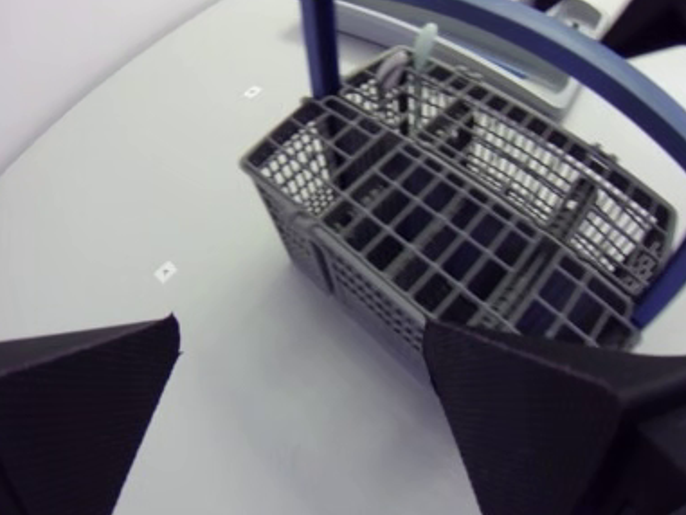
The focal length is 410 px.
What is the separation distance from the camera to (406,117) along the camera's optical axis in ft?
0.766

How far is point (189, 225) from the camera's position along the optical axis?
35.3 centimetres

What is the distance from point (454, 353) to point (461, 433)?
0.061 ft

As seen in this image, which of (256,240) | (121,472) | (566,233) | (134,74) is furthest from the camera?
(134,74)

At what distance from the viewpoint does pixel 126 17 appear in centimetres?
47.8

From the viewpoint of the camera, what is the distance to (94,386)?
0.205ft

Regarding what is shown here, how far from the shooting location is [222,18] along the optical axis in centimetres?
53.9

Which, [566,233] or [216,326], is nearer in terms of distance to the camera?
[566,233]

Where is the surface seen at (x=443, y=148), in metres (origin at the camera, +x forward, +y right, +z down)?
(0.214, 0.056, -0.059)

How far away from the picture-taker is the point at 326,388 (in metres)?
0.276

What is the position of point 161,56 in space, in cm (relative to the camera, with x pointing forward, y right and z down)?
(50.7, -26.6, -29.5)

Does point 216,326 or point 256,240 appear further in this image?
point 256,240

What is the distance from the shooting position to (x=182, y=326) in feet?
1.008

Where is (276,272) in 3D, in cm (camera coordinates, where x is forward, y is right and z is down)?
(32.2, -5.3, 1.2)

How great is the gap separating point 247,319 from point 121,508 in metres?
0.188

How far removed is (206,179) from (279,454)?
10.33 inches

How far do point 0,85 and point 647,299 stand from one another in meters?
0.702

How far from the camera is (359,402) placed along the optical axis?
0.881 feet

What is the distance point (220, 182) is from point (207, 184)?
13 mm

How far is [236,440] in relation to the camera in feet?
0.859

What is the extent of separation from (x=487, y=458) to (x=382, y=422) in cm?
20.1

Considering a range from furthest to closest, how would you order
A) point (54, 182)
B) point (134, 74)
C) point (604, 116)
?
point (134, 74) → point (54, 182) → point (604, 116)

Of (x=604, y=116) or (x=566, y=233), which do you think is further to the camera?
(x=604, y=116)
